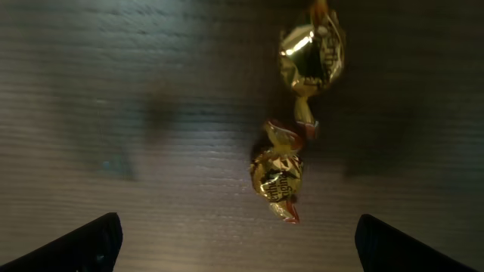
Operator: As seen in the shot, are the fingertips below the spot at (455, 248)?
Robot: no
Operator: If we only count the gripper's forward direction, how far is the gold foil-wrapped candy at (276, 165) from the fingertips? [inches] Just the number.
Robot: 0.3
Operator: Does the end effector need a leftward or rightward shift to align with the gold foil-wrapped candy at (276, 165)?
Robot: right
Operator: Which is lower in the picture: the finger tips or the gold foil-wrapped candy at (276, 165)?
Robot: the finger tips
